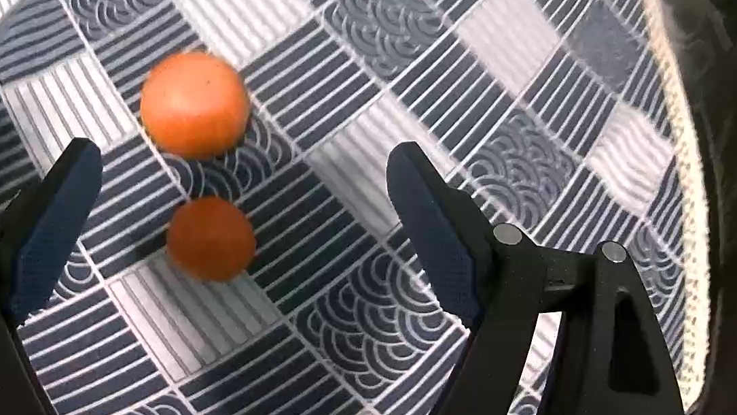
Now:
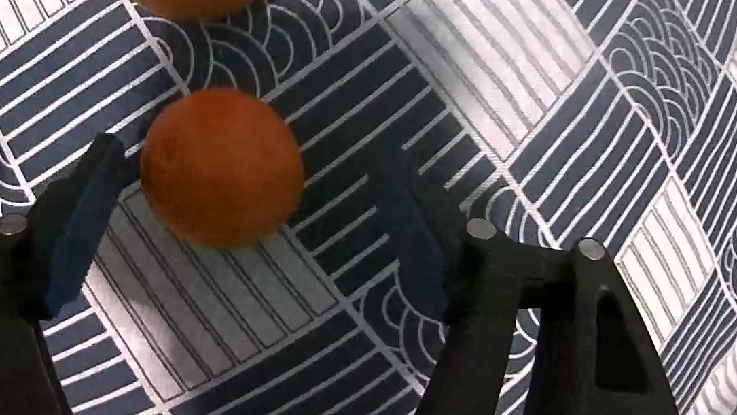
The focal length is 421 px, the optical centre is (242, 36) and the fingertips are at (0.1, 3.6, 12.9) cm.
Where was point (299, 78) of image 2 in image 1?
[255, 191]
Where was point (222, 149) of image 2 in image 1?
[210, 227]
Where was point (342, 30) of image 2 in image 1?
[280, 164]
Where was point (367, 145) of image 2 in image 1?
[295, 229]
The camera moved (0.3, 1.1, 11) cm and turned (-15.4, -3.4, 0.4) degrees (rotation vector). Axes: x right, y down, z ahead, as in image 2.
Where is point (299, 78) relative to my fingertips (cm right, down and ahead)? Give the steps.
Match in image 1: (255, 191)
Lens distortion: too large to triangulate
Depth ≈ 14.6 cm
Right of the camera = (x - centre x) × depth / focal length = (299 - 242) × 14.6 / 421 = 2.0 cm
Down from the camera = (y - centre y) × depth / focal length = (78 - 36) × 14.6 / 421 = 1.5 cm
Offset = (right, down, depth) - fingertips = (2.0, 1.5, 14.6) - (0.1, 3.6, 12.9) = (1.9, -2.1, 1.7) cm
Is that point where the fingertips would close? no
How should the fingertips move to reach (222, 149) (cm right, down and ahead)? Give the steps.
Match in image 1: (210, 227)
Lens distortion: too large to triangulate
Depth ≈ 10.3 cm
Right of the camera = (x - centre x) × depth / focal length = (222 - 242) × 10.3 / 421 = -0.5 cm
Down from the camera = (y - centre y) × depth / focal length = (149 - 36) × 10.3 / 421 = 2.8 cm
Offset = (right, down, depth) - fingertips = (-0.5, 2.8, 10.3) - (0.1, 3.6, 12.9) = (-0.6, -0.8, -2.6) cm
Is that point where the fingertips would close? maybe
